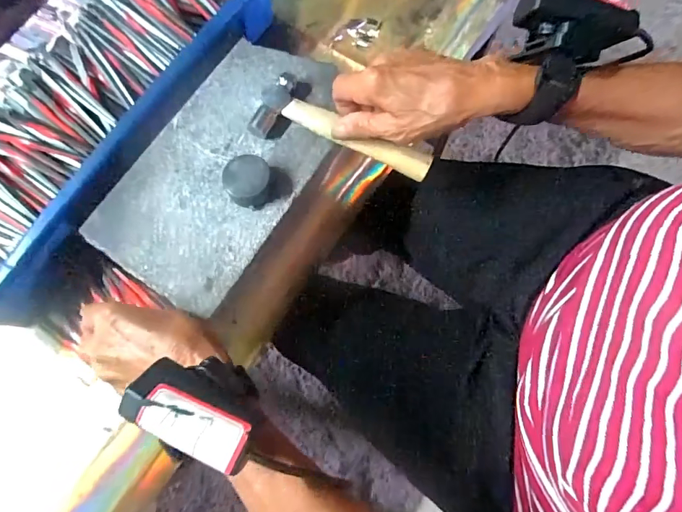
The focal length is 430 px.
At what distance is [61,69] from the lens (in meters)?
0.38

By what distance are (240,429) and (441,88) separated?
242 millimetres

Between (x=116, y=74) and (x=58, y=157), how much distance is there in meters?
0.09

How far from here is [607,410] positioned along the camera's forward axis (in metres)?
0.24

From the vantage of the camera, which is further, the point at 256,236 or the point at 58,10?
the point at 58,10

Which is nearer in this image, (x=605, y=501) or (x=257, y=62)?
(x=605, y=501)

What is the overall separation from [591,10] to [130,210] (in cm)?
35.9

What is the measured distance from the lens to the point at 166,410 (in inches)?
8.44

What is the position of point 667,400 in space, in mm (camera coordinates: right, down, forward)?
(154, 69, 205)

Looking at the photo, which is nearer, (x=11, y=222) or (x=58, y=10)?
(x=11, y=222)

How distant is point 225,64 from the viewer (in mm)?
389

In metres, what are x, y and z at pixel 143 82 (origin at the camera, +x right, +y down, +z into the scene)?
(-0.183, -0.160, 0.392)

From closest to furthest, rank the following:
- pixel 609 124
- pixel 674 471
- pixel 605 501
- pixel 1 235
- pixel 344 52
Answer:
pixel 674 471 < pixel 605 501 < pixel 609 124 < pixel 1 235 < pixel 344 52

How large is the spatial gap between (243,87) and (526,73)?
233 mm

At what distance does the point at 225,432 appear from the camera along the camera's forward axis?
0.21 m

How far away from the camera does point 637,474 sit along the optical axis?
206 mm

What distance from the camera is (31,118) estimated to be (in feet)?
1.18

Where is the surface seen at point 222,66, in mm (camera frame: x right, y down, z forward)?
(-108, -172, 388)

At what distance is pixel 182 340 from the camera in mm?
277

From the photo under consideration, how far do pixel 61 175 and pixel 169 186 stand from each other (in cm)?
9.6

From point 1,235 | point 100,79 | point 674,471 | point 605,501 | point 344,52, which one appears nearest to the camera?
point 674,471

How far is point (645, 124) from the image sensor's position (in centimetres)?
30.5

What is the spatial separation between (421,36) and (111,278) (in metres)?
0.40
